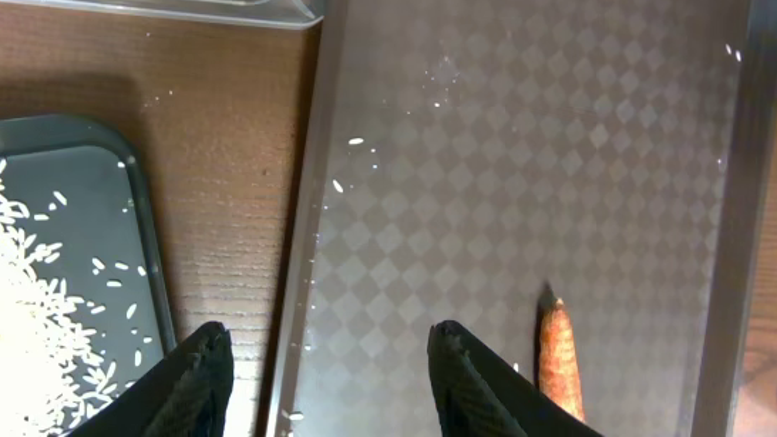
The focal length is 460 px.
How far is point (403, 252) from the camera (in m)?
0.24
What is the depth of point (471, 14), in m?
0.24
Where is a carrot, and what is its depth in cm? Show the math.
Position in the image: (558, 367)
Endpoints: (540, 363), (576, 359)
Size in the image = √((576 - 540)² + (363 - 359)²) = 36 px
Actual size ≈ 1.9 cm
Depth = focal length × actual size / size in the image = 460 × 1.9 / 36 = 24.3 cm
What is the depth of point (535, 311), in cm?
26.2
